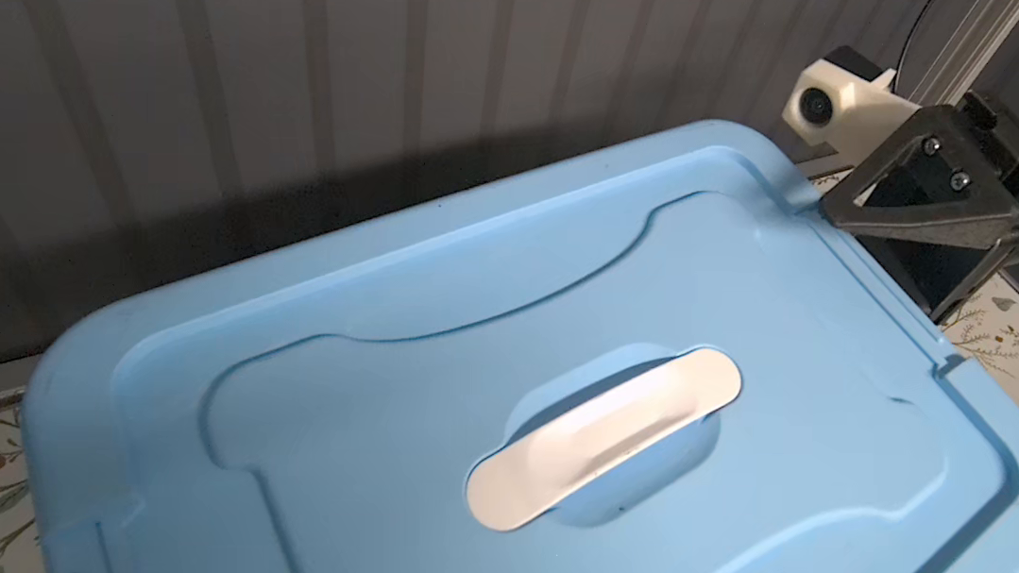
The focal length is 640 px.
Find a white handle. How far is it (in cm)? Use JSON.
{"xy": [602, 437], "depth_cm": 23.6}
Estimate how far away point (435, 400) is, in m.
0.230
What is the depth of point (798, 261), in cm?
32.1
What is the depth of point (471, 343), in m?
0.247
